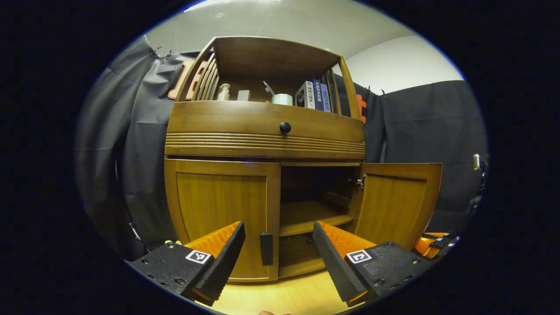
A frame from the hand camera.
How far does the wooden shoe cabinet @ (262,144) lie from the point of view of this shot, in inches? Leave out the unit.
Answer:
11
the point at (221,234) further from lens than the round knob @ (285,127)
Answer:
no
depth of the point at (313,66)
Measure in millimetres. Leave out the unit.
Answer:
557
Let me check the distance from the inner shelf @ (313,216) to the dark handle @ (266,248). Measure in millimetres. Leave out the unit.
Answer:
216
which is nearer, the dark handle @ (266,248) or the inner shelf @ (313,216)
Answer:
dark handle
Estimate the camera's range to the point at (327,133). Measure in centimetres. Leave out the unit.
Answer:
33
